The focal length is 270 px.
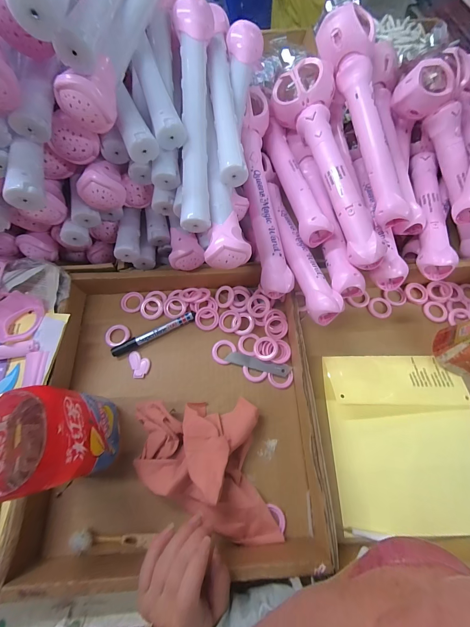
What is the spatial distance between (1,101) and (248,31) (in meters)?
0.34

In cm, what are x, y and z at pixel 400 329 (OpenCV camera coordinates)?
(27.0, 2.5, 44.5)

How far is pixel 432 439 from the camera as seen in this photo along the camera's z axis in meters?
0.38

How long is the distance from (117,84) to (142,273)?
23.2 cm

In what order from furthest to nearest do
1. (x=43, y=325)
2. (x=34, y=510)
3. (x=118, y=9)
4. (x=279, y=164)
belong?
(x=279, y=164) → (x=43, y=325) → (x=34, y=510) → (x=118, y=9)

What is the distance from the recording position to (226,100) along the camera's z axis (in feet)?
1.14

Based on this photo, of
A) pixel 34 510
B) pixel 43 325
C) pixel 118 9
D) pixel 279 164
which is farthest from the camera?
pixel 279 164

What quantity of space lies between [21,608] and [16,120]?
20.49 inches

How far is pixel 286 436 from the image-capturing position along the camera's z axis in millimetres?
386

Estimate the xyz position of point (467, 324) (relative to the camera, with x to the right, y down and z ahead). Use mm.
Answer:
(325, 15, 378)

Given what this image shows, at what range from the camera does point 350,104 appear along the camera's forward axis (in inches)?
16.25

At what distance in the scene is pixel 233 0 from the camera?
142.9cm

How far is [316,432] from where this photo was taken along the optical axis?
13.59 inches

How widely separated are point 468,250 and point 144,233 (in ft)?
1.77

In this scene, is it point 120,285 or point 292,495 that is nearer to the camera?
point 292,495

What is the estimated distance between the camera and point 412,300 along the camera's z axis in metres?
0.46

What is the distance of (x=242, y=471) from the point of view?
14.38 inches

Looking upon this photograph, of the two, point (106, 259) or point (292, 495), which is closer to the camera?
point (292, 495)

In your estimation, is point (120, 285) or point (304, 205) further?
point (120, 285)

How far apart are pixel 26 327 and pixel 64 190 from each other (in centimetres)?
20.5

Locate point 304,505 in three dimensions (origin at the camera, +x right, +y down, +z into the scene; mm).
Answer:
(88, 242, 355)

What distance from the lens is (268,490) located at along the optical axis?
1.185 feet

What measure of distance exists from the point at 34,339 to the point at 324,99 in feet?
1.84
